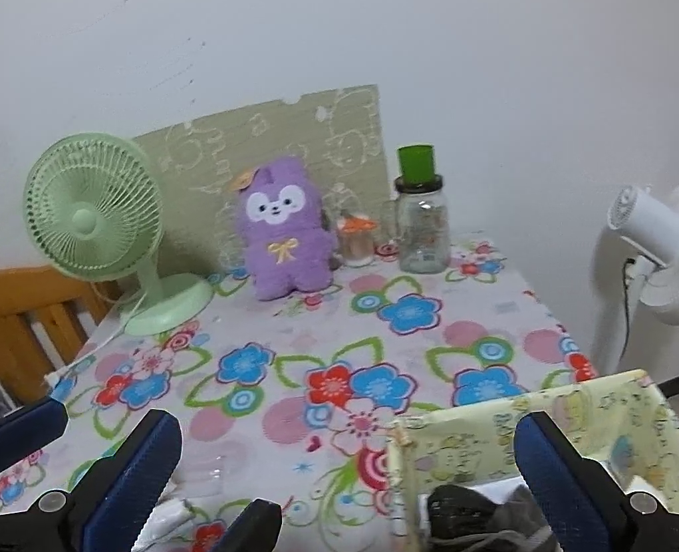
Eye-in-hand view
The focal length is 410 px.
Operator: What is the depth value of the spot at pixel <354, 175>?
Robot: about 0.682 metres
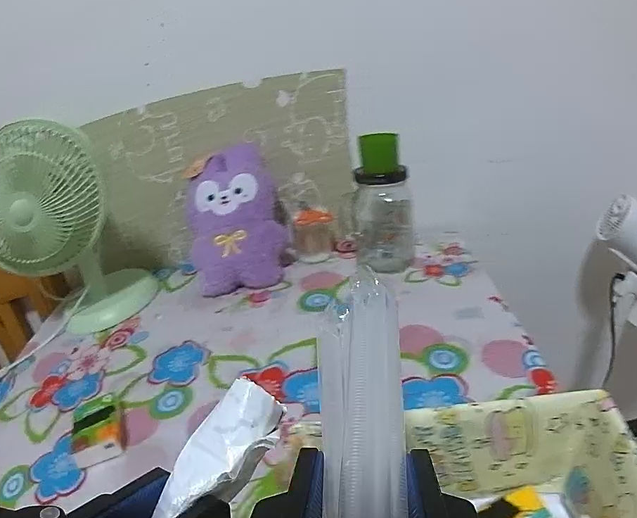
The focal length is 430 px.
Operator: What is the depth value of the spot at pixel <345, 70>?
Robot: about 0.616 metres
